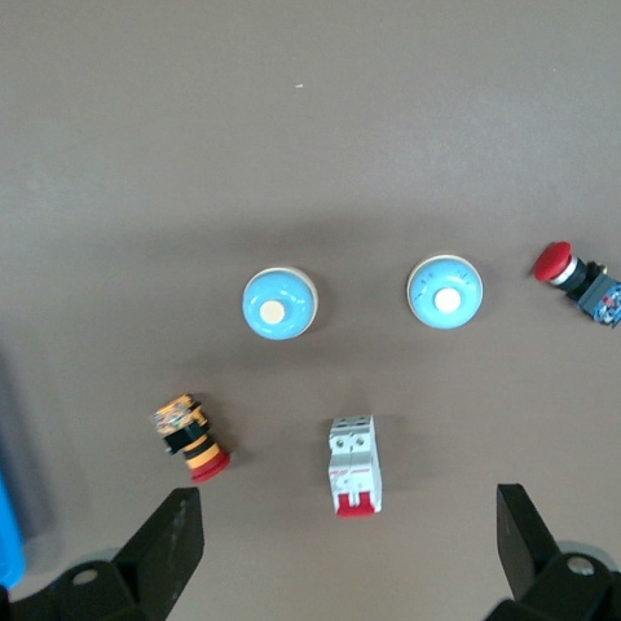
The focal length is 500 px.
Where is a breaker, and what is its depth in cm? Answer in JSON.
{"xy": [355, 472], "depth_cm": 41.2}
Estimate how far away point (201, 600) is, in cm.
52.3
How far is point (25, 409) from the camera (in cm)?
47.6
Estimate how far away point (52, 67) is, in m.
0.403
